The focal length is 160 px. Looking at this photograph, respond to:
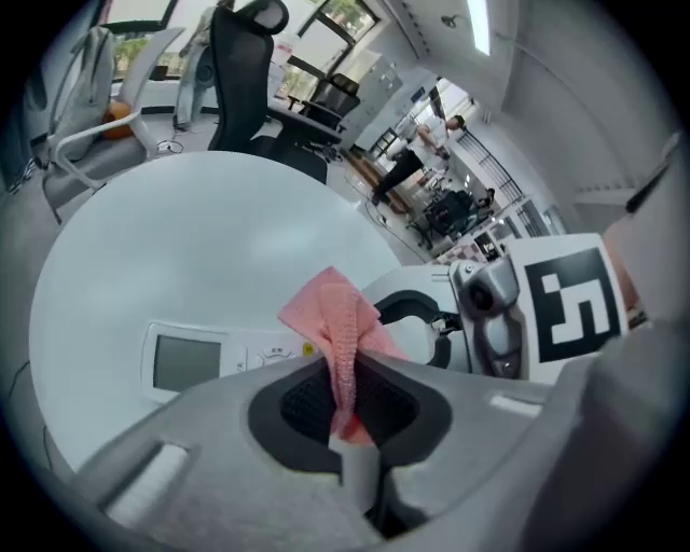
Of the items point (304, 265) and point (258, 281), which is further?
point (304, 265)

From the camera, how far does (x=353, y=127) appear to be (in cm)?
241.5

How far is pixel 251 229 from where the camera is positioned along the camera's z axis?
0.550ft

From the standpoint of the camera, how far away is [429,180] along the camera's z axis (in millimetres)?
2768

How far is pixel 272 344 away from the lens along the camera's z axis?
0.112 meters

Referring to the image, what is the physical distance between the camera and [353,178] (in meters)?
2.351

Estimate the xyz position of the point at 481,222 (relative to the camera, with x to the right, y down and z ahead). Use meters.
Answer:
(2.293, -0.830, 2.208)

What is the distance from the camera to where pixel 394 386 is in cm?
6.5

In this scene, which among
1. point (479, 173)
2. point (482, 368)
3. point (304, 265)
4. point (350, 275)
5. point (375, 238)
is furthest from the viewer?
point (479, 173)

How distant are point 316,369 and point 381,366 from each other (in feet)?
0.114

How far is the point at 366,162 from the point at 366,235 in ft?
10.857

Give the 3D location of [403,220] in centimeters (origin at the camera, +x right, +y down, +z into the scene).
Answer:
(96.3, -84.2, 251.3)

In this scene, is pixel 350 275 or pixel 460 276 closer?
pixel 460 276

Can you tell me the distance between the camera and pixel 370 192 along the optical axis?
7.932 ft

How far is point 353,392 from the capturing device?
9.2 cm

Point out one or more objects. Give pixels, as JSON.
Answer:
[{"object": "white remote control", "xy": [182, 362]}, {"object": "pink cloth", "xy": [339, 318]}]

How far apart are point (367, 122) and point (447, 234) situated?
2.555 meters

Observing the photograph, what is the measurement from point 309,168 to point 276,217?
0.734 meters
